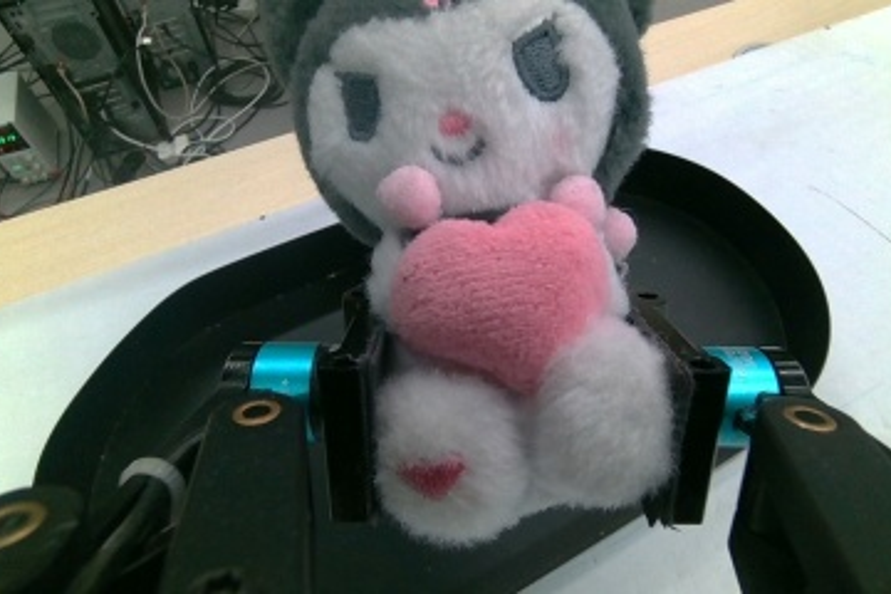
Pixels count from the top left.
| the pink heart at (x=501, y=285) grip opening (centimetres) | 2.8 |
